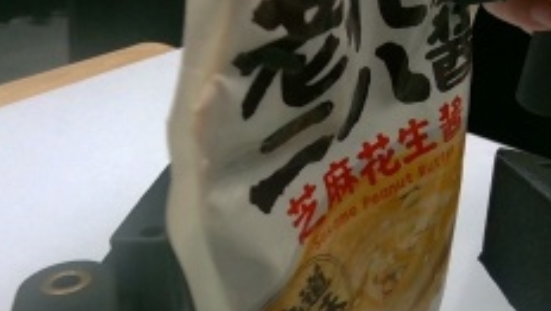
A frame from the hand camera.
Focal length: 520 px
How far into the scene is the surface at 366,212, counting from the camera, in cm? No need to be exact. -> About 10 centimeters.
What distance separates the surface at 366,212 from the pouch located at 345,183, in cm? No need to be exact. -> They're about 1 centimeter apart.
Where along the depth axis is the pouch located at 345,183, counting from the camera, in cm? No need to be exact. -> The depth is 9 centimeters.
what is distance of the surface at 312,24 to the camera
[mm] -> Approximately 73 millimeters.
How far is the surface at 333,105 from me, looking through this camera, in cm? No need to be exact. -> I'd say 8 centimeters.
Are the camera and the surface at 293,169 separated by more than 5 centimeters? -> Yes.
